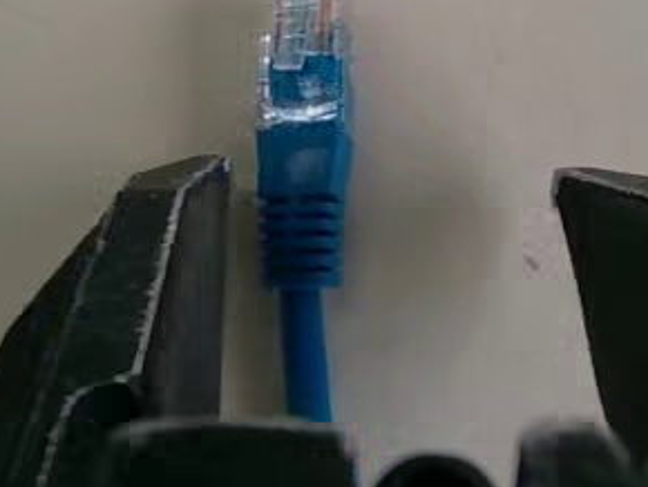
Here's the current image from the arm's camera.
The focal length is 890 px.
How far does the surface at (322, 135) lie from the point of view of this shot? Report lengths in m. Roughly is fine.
approx. 0.11 m
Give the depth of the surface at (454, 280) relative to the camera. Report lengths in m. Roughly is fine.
approx. 0.12 m
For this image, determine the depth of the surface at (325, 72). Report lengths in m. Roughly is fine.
approx. 0.11 m
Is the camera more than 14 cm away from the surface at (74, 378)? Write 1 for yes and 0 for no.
0
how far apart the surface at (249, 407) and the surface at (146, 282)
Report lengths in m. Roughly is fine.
approx. 0.05 m
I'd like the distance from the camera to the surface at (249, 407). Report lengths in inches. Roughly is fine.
approx. 5 in
